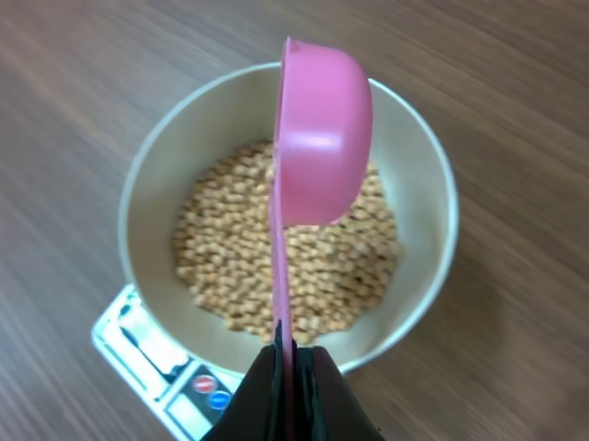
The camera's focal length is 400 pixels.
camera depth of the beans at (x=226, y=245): 244 millimetres
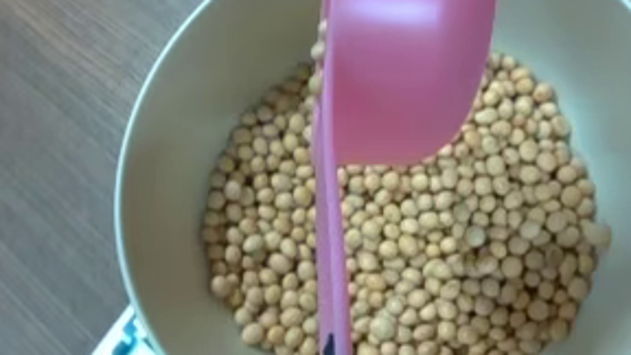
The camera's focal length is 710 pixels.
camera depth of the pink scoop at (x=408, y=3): 122 millimetres
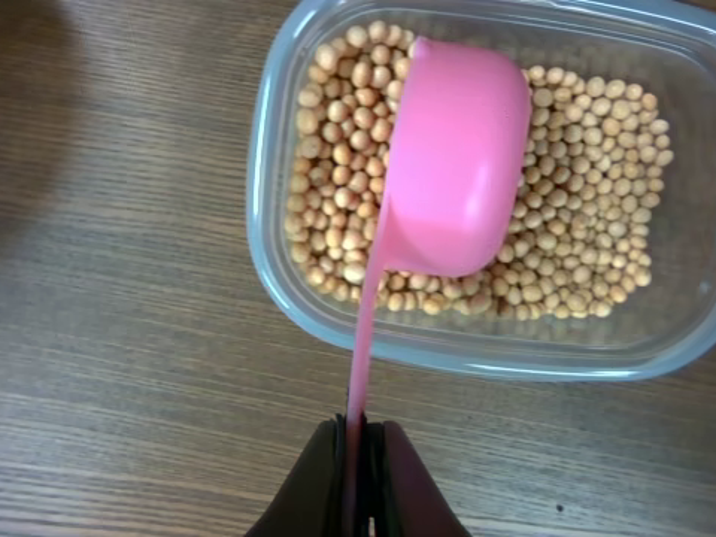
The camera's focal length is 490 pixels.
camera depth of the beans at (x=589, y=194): 185 millimetres
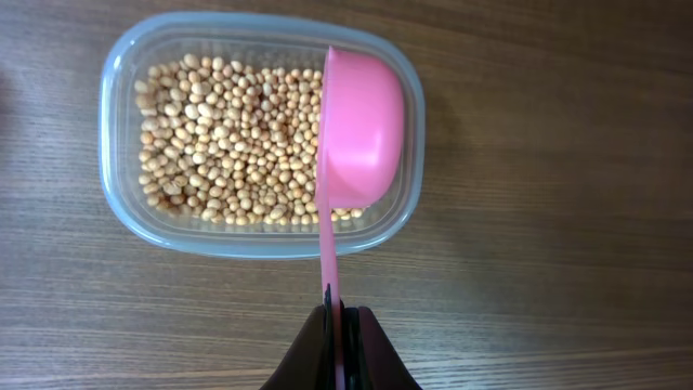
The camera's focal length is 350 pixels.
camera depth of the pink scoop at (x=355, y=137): 119 millimetres
